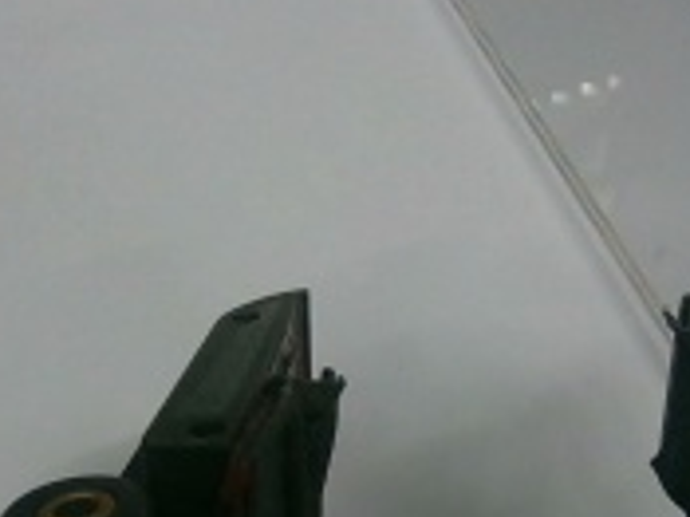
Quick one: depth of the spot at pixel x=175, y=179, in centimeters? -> About 17.4 centimeters from the camera.
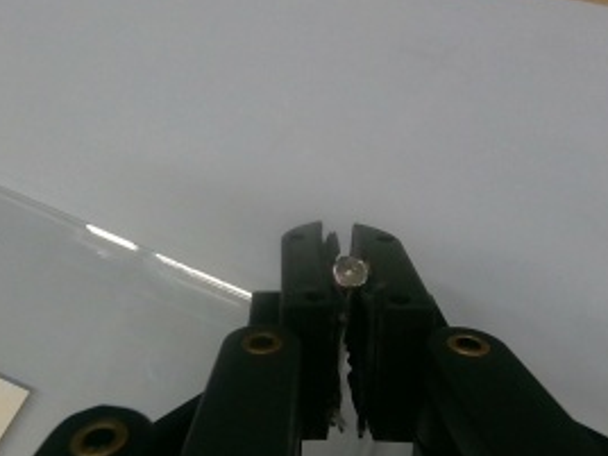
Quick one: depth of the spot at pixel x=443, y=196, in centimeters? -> About 17.2 centimeters from the camera.
